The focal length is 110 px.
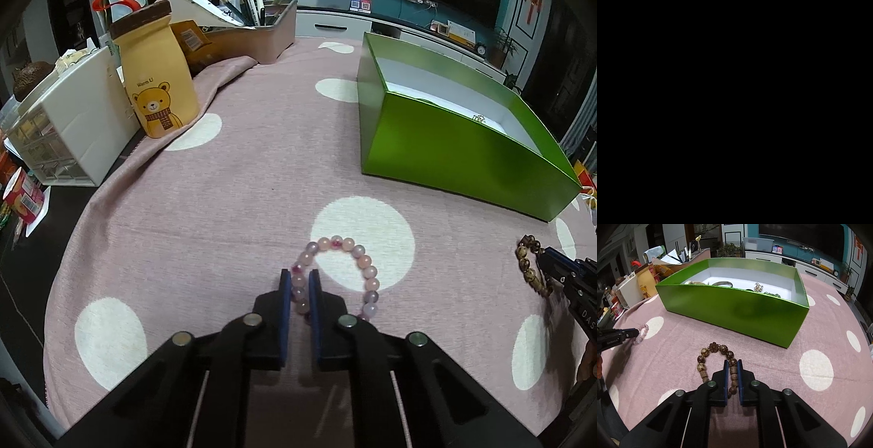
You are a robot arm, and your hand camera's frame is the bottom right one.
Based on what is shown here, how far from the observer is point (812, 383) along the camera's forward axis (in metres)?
0.104

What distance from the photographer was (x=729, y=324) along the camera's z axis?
157 millimetres

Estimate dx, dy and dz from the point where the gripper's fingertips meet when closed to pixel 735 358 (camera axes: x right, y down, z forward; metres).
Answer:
(0.002, -0.007, 0.009)

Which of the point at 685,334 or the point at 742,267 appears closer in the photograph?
the point at 685,334

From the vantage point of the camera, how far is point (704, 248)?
231.5 centimetres

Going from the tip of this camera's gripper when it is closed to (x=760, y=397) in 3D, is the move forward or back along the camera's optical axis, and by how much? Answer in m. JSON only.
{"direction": "back", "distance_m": 0.068}

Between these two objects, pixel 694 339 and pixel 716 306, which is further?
pixel 694 339

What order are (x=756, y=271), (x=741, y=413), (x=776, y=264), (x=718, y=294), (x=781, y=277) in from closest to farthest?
(x=741, y=413), (x=718, y=294), (x=776, y=264), (x=781, y=277), (x=756, y=271)

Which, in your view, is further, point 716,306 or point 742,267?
point 742,267

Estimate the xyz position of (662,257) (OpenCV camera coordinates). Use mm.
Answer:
(-403, -444, 374)

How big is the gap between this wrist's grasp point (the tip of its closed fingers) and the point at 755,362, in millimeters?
27

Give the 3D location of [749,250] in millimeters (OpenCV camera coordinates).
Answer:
(261, -1361, 1279)

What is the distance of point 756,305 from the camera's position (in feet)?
0.363

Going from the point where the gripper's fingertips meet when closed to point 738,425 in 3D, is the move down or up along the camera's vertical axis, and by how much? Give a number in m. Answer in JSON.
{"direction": "down", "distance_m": 0.061}

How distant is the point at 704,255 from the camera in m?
0.391

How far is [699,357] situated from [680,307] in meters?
0.114

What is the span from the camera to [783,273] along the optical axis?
22.0 centimetres

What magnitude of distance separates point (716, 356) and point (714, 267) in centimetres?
29.6

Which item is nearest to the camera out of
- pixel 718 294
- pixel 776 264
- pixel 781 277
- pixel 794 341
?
pixel 718 294

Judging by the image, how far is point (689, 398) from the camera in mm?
65

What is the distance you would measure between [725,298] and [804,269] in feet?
6.115

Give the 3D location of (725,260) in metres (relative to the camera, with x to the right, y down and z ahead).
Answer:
(-0.023, -0.226, 0.259)

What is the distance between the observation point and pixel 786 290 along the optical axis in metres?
0.245

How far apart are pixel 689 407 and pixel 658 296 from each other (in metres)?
0.376

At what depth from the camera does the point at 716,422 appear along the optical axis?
8.7 cm

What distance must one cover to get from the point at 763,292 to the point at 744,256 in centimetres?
166.2

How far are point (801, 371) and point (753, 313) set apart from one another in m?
0.103
